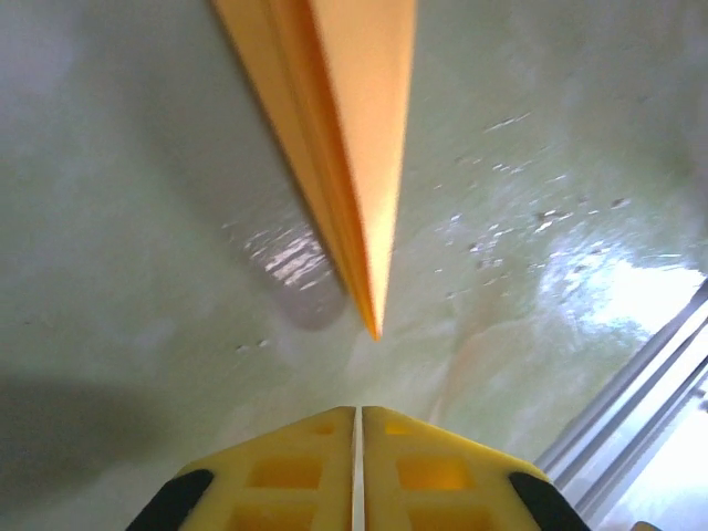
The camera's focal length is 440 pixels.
Query: Which side of the fingers is the orange paper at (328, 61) on, and how far over (centimeters)?
Result: Left: 0.6 cm
Query: The orange paper — how far ahead of the fingertips along the approach axis (centimeters)?
Result: 1.4 cm
Query: Looking at the wrist feed, should the fingers be moved up or down to point at the orange paper?
Result: Up
